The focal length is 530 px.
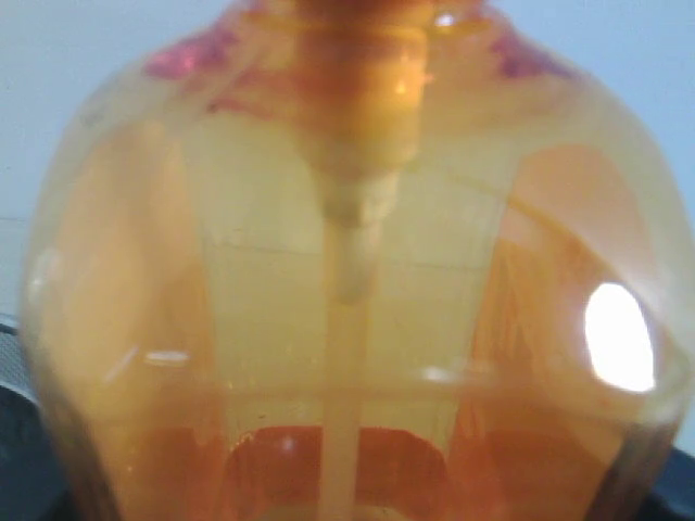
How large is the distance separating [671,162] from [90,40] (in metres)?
0.392

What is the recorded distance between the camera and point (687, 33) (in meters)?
0.310

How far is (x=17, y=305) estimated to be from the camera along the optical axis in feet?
1.132

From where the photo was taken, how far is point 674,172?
0.355 meters

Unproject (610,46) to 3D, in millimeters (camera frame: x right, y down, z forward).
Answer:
(157, -113, 320)

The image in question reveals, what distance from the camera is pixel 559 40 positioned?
32.2 centimetres

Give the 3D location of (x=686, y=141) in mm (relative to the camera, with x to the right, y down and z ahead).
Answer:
(216, -61, 342)

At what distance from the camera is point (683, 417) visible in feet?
0.942

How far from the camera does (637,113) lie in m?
0.338

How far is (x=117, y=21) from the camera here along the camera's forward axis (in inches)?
13.92

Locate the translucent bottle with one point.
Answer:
(348,272)

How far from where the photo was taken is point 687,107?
0.331 metres

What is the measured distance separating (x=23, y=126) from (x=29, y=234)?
0.083 m
